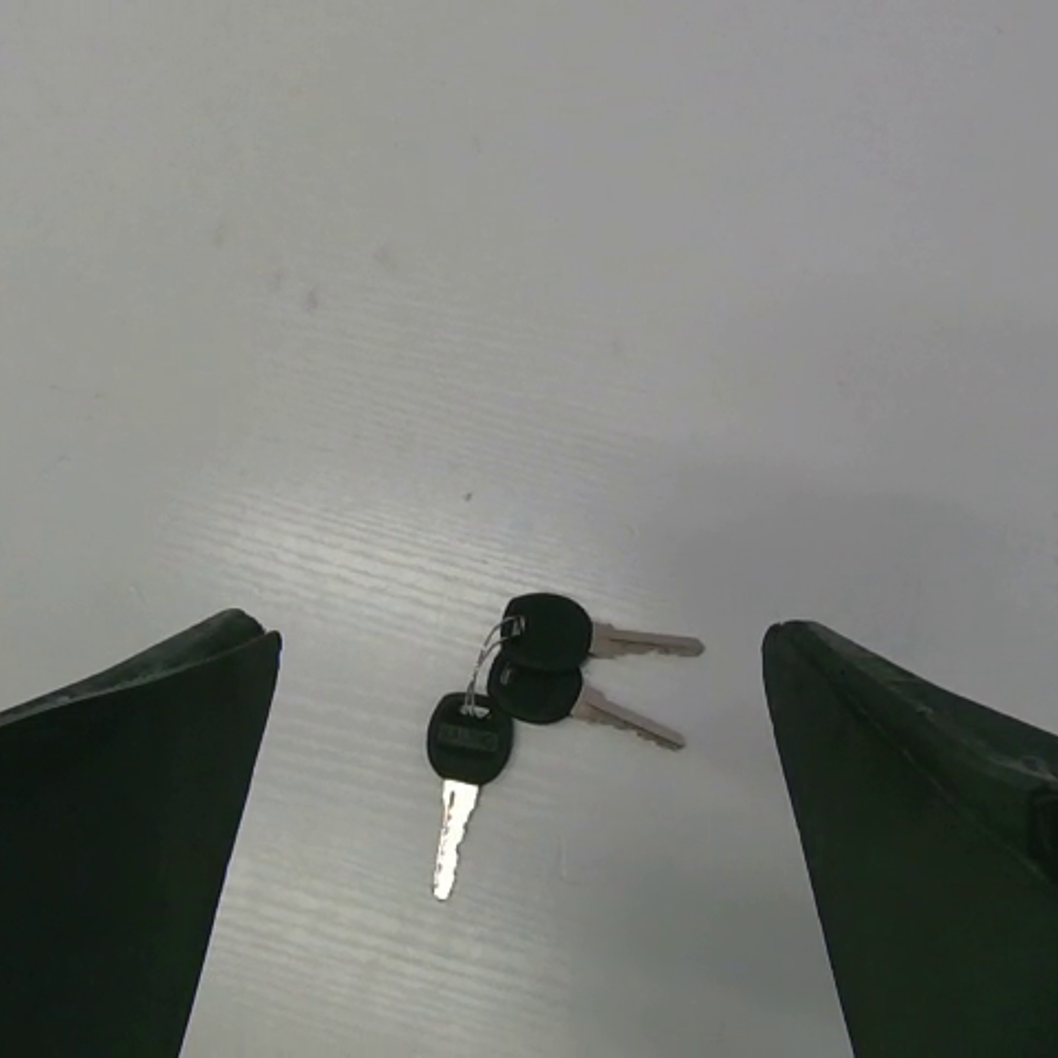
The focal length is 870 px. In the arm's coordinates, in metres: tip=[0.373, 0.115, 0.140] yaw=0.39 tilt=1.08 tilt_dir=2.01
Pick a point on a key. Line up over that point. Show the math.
Key: at (470, 739)
Going straight down, the gripper lands at: (560, 662)
Gap right in the image ≈ -0.028 m
Gap up in the image ≈ -0.024 m
Image right, in the arm's axes = (cos(yaw), sin(yaw)) = (cos(0.39), sin(0.39)) = (0.925, 0.380)
Image up, in the arm's axes = (-sin(yaw), cos(yaw)) = (-0.380, 0.925)
Move = gap right · image right + gap up · image up = -0.028 · (0.925, 0.380) + (-0.024) · (-0.380, 0.925) = (-0.017, -0.033) m
Goal = tip + move = (0.373, 0.115) + (-0.017, -0.033) = (0.356, 0.082) m
Distance to move = √((-0.017)² + (-0.033)²) = 0.037 m
Already lined up (within 0.02 m)? 0.037 ≥ 0.02, so no
